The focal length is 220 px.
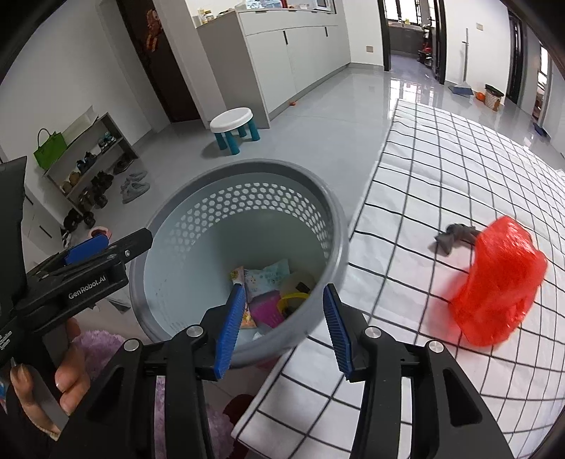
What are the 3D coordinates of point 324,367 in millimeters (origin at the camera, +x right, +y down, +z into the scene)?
(33, 102, 152)

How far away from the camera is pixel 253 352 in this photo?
15.0 centimetres

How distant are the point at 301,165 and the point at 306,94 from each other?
1072mm

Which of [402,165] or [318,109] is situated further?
[318,109]

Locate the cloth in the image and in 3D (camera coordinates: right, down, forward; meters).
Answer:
(441, 159), at (0.247, -0.128, 0.256)

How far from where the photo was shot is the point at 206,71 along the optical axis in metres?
1.051

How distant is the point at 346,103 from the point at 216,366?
1.774 metres

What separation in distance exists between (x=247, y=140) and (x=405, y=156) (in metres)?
1.177

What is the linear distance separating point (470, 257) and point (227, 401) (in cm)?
65.9

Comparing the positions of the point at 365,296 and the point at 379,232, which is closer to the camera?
the point at 365,296

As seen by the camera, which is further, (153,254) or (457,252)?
(153,254)

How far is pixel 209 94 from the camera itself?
1.224 m

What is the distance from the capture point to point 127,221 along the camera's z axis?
108.6cm

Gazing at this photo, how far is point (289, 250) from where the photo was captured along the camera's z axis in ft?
1.299

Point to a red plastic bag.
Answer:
[501, 282]

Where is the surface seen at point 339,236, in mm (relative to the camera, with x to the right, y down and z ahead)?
(50, -4, 192)

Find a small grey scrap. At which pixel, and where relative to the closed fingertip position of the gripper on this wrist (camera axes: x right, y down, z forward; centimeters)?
(456, 237), offset (18.1, -4.1, 4.7)

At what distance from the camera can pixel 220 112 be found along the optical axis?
1.344 meters

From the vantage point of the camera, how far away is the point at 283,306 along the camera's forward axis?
0.394m

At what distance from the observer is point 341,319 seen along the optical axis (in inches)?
3.43
